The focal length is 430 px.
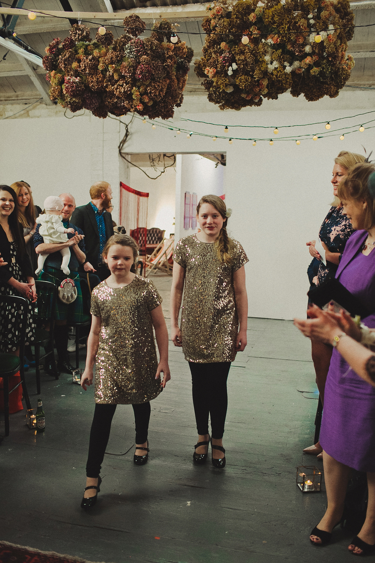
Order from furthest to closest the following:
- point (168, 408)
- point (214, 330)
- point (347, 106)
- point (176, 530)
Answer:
point (347, 106)
point (168, 408)
point (214, 330)
point (176, 530)

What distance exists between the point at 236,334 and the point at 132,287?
2.18 feet

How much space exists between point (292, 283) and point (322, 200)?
136cm

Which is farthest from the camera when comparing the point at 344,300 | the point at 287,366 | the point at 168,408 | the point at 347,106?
the point at 347,106

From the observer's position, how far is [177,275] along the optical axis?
2463mm

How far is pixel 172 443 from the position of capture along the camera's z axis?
266 centimetres

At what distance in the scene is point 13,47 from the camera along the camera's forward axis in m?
5.90

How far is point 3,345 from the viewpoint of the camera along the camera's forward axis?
296cm

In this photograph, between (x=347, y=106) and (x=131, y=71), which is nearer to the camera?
(x=131, y=71)

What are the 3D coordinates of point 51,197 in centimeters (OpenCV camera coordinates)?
(-122, -76, 385)

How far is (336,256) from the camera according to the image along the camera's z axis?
2.36 metres

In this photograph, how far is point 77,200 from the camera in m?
7.56

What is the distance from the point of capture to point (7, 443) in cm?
262

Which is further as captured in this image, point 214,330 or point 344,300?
point 214,330

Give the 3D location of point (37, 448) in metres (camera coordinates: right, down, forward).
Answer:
(-0.90, 1.00, 2.57)

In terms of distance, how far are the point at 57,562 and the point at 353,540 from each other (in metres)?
1.20

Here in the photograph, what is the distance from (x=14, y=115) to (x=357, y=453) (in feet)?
26.8

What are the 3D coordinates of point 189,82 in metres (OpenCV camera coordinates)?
(0.03, -3.27, 7.04)

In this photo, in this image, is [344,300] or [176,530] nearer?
[344,300]

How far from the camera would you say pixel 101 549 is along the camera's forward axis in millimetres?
1751

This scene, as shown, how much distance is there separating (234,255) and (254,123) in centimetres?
501

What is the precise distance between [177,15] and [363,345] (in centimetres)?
293

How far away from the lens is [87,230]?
4371mm
